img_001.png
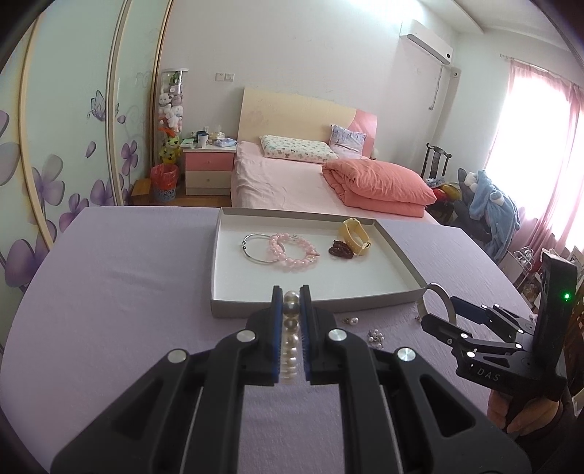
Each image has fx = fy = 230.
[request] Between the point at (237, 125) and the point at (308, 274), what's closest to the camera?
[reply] The point at (308, 274)
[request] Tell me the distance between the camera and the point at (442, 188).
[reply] 1.99 m
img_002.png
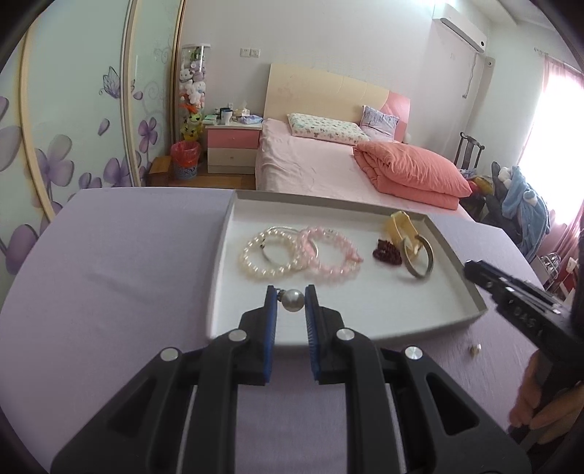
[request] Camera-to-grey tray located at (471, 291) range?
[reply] 0.23 m
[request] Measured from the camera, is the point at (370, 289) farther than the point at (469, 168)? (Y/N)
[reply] N
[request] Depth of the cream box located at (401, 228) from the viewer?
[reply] 0.33 m
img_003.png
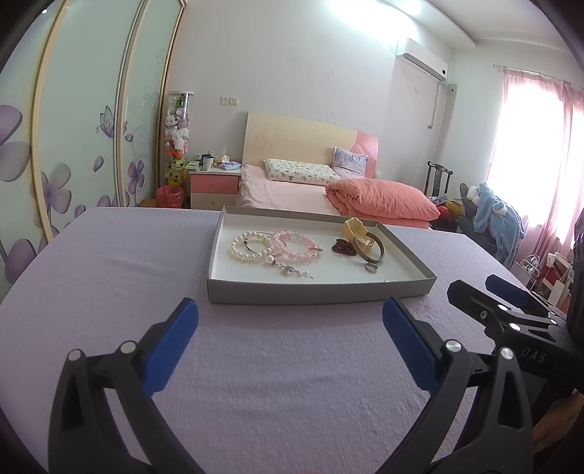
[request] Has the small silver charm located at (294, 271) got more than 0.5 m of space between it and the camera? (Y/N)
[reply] N
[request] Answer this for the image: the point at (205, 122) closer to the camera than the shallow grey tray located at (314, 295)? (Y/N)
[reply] N
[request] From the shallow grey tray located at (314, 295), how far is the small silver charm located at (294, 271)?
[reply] 0.07 m
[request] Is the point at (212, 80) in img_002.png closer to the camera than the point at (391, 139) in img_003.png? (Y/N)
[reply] Y
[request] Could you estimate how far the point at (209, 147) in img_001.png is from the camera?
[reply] 1.72 m
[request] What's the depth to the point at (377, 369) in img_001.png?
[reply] 0.06 m
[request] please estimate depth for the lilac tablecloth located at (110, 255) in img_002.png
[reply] 0.21 m
